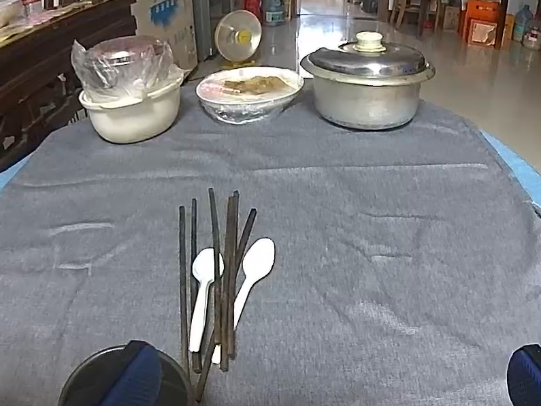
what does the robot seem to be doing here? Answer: it looks like it's about to tidy up the loose utensils, maybe by putting them in the dark cup.
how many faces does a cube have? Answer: six faces
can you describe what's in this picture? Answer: a cloth-covered table with some dark chopsticks and two white spoons in the middle, a dark round container near the front, and a lidded pot and a couple of covered bowls at the back.
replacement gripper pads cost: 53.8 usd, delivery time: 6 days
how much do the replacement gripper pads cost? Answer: 53.8 usd
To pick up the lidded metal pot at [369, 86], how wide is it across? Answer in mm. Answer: 199 millimetres
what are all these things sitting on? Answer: they're on a table covered with a plain grey cloth.
